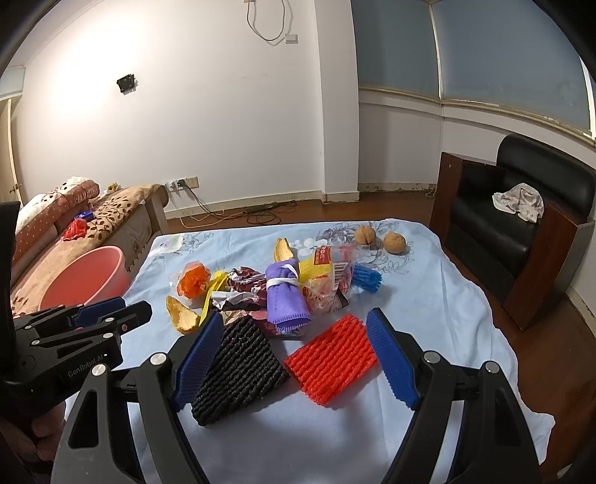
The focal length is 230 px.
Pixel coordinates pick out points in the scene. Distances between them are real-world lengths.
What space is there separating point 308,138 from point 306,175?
302 mm

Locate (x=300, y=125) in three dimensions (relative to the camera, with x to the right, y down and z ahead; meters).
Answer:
(0.034, -0.964, 1.548)

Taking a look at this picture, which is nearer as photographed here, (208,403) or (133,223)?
(208,403)

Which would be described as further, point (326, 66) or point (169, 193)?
point (169, 193)

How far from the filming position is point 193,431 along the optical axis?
5.62 inches

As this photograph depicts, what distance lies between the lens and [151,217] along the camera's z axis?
0.898 metres

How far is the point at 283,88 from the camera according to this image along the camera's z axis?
1.366m

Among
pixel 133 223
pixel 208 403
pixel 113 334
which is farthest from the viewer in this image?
pixel 133 223

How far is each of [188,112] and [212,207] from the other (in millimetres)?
810

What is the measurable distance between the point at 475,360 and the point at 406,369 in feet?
0.621

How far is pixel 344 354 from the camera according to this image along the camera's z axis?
19.3 cm

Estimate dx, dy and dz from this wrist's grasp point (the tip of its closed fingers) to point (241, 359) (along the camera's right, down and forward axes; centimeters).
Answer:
(-5.2, 6.2, 6.1)

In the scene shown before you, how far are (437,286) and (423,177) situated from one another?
220.8 cm

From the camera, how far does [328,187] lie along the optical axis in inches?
68.56

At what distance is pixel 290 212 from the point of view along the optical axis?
1.702m

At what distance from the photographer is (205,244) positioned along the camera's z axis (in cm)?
39.5

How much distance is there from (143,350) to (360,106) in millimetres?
2032

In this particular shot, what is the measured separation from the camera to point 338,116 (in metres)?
1.432

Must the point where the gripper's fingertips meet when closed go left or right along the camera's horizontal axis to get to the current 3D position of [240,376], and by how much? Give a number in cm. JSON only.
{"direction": "left", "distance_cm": 5.0}

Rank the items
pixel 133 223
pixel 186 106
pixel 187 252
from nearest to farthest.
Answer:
pixel 187 252
pixel 133 223
pixel 186 106

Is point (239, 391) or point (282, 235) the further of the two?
point (282, 235)

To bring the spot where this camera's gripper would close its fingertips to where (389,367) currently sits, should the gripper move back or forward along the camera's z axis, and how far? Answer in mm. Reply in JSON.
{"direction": "back", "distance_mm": 46}

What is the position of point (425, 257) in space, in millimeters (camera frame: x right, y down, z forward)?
(205, 8, 322)

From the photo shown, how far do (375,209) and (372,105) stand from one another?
909mm

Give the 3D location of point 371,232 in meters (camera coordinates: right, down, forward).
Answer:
(0.119, -0.032, 0.352)

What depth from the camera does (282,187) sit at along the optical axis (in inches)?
71.20

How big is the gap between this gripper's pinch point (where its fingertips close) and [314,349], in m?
0.090
